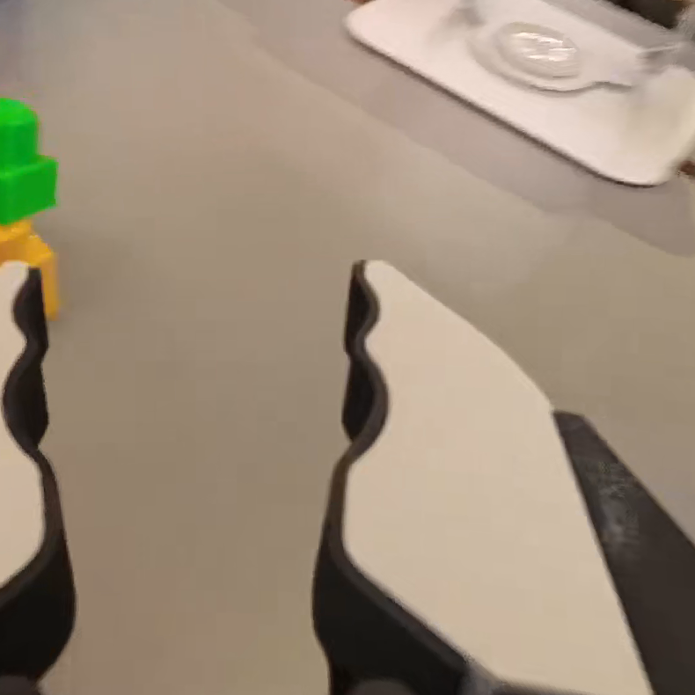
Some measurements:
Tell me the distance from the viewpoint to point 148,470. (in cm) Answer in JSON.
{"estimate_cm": 26.5}
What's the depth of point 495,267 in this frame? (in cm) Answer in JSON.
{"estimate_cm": 38.9}
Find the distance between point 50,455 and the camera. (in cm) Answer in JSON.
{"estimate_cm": 25.5}
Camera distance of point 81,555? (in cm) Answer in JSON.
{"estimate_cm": 23.8}
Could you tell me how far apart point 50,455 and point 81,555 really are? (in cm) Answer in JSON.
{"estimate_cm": 4.1}
